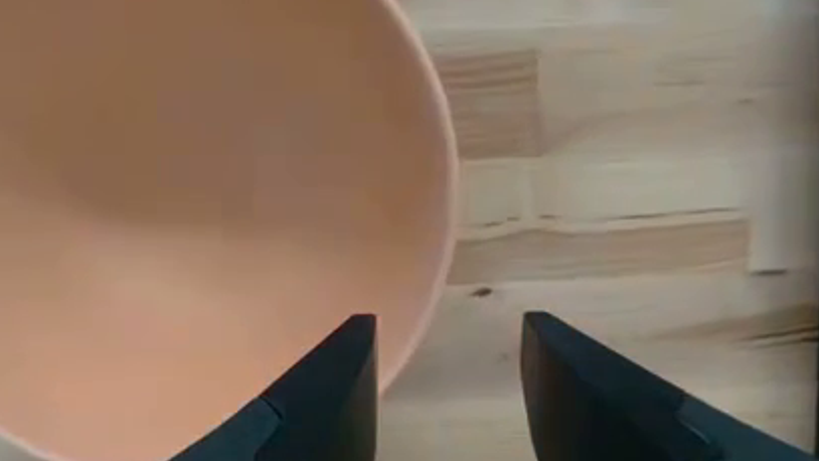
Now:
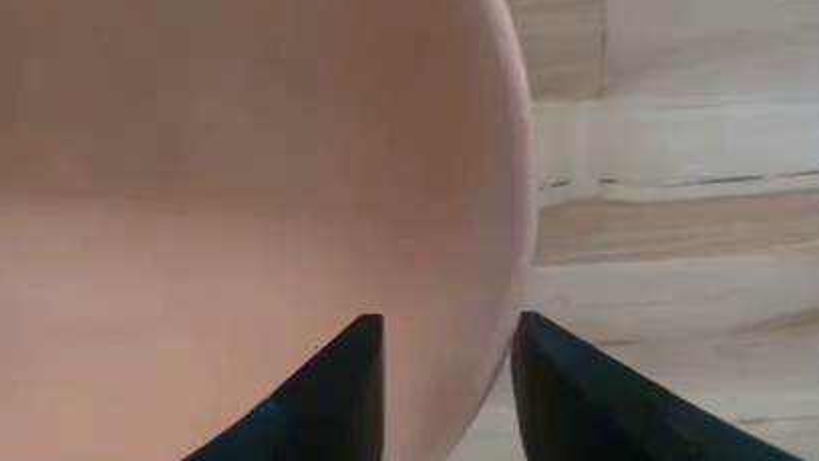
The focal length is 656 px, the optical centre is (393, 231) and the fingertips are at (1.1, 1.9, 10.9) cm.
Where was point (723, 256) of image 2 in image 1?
[641, 276]
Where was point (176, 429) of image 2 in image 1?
[209, 405]
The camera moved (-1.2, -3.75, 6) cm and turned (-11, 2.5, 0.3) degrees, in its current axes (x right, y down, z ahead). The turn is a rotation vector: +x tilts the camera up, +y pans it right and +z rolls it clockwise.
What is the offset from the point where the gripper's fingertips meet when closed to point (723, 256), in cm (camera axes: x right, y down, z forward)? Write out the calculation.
In image 1: (641, 276)
Lens distortion: small
Corrected for the turn = (641, 276) rotated by (11, -2.5, -0.3) degrees = (610, 149)
Parallax in x = 610 - 723 = -113 px
Pixels from centre = 610 - 393 = 217 px
Depth = (focal length × move right - pixels from centre × move ahead) / parallax = (656 × (-1.2) - 217 × 6) / (-113) = (-787.2 - 1302) / (-113) = -2089.2 / (-113) = 18.5 cm
Right of the camera = (x - centre x) × depth / focal length = (723 - 393) × 18.5 / 656 = 9.3 cm
Down from the camera = (y - centre y) × depth / focal length = (256 - 231) × 18.5 / 656 = 0.7 cm
Offset = (right, down, depth) - fingertips = (9.3, 0.7, 18.5) - (1.1, 1.9, 10.9) = (8.2, -1.2, 7.6) cm
If I closed now, would that point be between the fingertips? no
